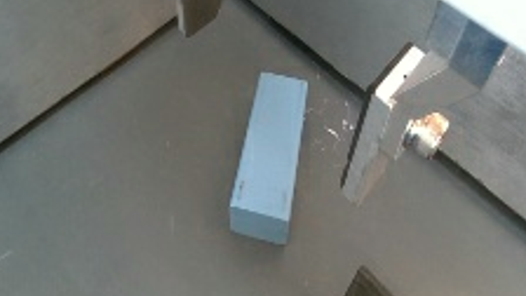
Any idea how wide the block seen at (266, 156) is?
3.9 centimeters
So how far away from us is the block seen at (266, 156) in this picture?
26.1 centimeters
